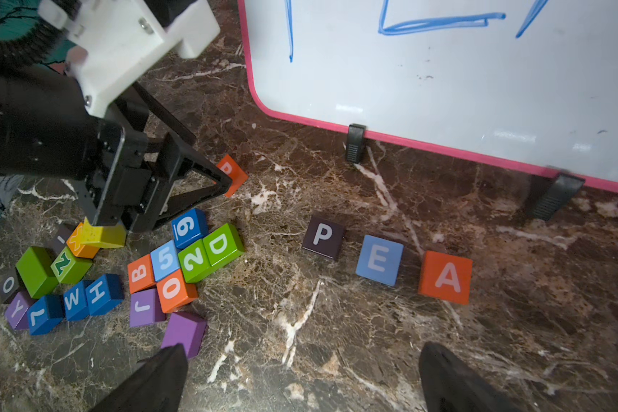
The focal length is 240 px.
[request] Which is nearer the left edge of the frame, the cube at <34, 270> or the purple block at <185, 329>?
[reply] the cube
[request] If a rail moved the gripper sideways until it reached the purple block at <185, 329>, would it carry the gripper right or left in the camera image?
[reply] left
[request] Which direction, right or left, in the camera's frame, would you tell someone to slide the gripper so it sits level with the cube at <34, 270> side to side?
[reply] left
